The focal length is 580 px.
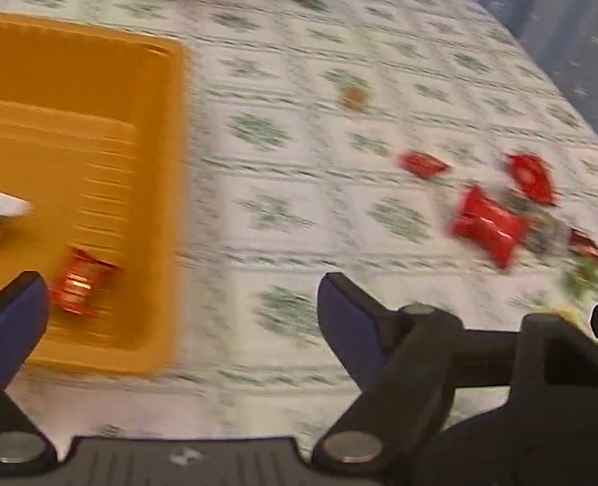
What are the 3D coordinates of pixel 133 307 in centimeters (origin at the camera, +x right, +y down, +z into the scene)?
(-8.4, 3.5, 28.8)

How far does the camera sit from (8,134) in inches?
14.83

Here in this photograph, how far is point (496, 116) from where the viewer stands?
0.61m

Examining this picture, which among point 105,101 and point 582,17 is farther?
point 582,17

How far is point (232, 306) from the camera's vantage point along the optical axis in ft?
1.16

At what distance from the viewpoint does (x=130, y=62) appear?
0.40 m

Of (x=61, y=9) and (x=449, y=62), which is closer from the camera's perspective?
(x=61, y=9)

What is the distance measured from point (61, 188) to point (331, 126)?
245mm

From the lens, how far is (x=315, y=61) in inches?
22.35

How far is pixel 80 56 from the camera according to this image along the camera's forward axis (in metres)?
0.39

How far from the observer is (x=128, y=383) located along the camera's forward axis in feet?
0.97

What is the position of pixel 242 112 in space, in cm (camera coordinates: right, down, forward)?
(-4.8, -11.1, 48.1)

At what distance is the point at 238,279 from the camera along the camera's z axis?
1.205ft

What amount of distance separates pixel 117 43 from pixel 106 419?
267mm

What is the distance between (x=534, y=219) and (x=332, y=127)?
0.651ft

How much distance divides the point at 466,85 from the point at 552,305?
11.99 inches

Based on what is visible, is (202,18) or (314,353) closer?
(314,353)

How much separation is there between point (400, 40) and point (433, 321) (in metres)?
0.62

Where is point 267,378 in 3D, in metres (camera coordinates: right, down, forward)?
(-0.016, 0.078, 0.329)

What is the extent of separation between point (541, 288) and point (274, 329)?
0.24m

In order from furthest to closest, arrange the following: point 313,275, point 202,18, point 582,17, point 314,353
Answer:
point 582,17, point 202,18, point 313,275, point 314,353

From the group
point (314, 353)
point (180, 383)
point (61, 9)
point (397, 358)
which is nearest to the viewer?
point (397, 358)

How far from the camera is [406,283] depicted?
1.343 ft
